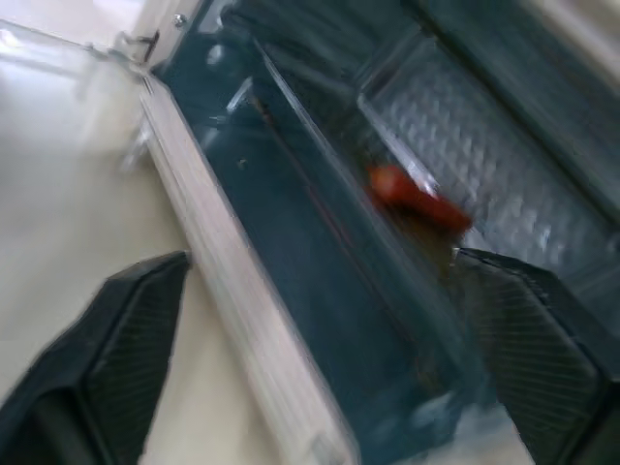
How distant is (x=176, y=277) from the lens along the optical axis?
94mm

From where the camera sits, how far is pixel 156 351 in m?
0.079

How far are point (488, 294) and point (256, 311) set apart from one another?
12.7cm

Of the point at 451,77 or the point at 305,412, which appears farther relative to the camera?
the point at 451,77

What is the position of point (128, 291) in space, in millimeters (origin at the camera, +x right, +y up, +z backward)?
(-33, -11, -72)

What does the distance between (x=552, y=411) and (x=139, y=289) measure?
0.077 m

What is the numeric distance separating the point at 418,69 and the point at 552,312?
375mm

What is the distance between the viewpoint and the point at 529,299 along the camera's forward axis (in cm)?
7.0

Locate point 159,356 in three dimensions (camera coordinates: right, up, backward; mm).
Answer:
(-31, -26, -80)

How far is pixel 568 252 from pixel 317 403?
0.268m

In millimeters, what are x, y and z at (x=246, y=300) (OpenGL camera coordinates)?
(-30, -35, -195)

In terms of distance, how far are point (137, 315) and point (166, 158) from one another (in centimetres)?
18.8

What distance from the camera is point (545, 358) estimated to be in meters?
0.066

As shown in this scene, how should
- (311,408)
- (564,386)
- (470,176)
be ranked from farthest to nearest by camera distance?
(470,176), (311,408), (564,386)

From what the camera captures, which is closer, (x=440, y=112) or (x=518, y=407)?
(x=518, y=407)

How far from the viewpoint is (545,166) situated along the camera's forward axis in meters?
0.328

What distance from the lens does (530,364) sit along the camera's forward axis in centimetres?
6.9

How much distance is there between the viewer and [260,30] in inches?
10.77

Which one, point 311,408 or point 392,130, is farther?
point 392,130

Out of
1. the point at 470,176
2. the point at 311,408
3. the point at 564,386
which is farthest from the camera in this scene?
the point at 470,176

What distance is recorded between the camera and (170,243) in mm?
250

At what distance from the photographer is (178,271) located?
95mm

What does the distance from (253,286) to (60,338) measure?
13.3 cm
